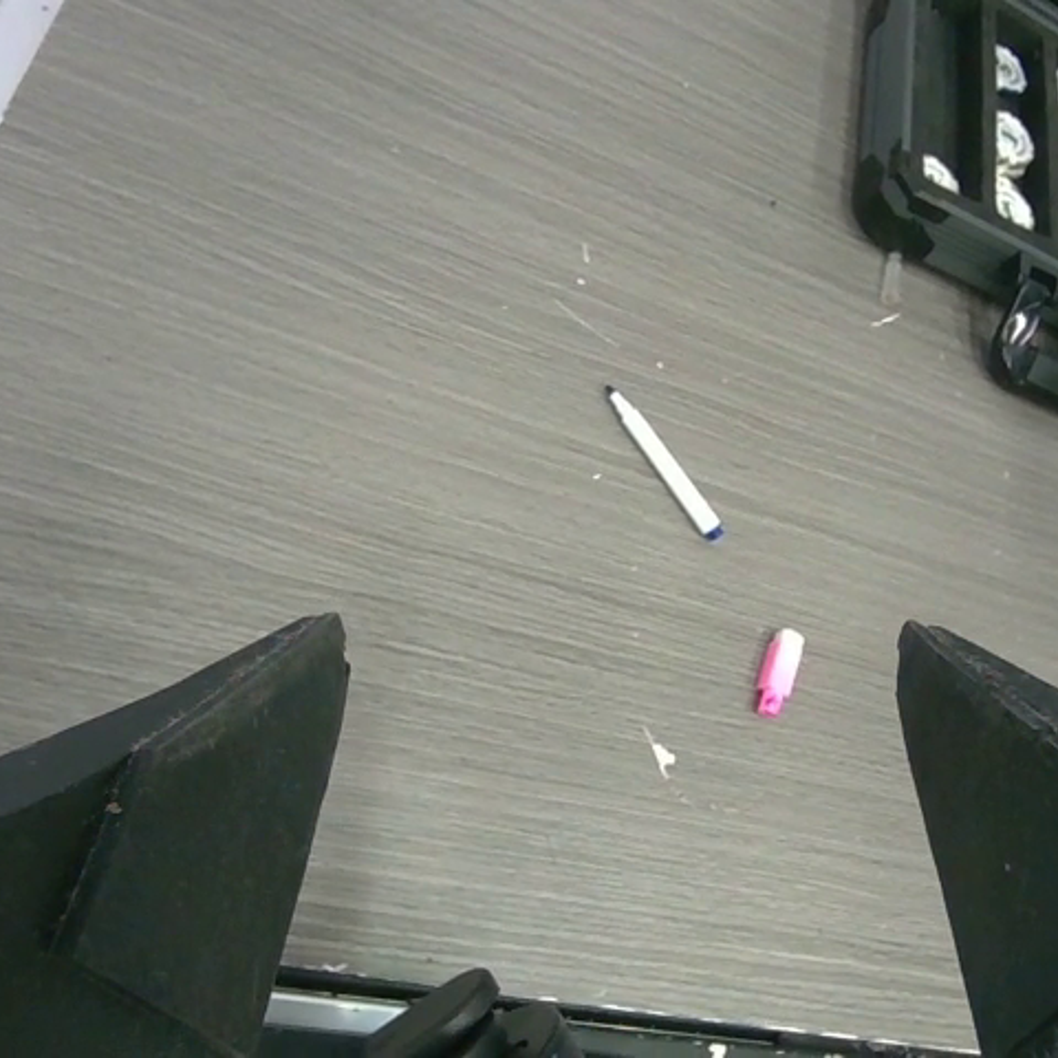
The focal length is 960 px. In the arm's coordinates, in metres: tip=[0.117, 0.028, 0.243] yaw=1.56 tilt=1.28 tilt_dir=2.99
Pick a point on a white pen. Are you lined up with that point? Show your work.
White pen: pixel (638, 428)
Going straight down, the gripper lands at: (349, 797)
Offset right in the picture: about 0.111 m
Offset up in the picture: about 0.172 m
Picture right, in the arm's axes = (cos(yaw), sin(yaw)) = (cos(1.56), sin(1.56)) = (0.011, 1.000)
Picture up, in the arm's axes = (-sin(yaw), cos(yaw)) = (-1.000, 0.011)
Move = offset right * picture right + offset up * picture up = 0.111 * (0.011, 1.000) + 0.172 * (-1.000, 0.011) = (-0.171, 0.113) m
New position = tip + move = (0.117, 0.028) + (-0.171, 0.113) = (-0.054, 0.141) m
Length of the move = sqrt((-0.171)^2 + 0.113^2) = 0.205 m
Lined up (within 0.02 m)? 0.205 >= 0.02, so no
